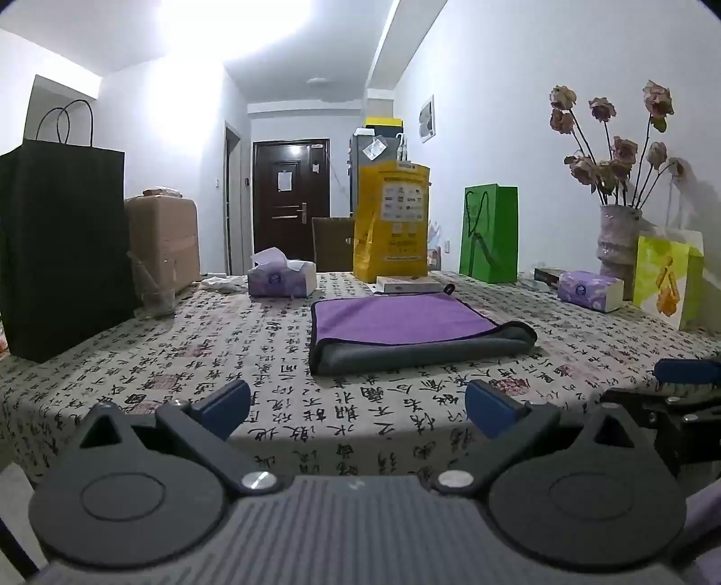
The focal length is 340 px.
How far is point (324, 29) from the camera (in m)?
2.36
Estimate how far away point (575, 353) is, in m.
0.39
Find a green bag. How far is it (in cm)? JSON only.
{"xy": [489, 242], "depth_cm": 84.7}
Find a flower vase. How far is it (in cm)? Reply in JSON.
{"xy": [617, 250], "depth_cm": 64.6}
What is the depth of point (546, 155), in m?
1.07
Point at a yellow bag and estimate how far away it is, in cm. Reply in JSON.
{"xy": [391, 214], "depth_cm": 79.6}
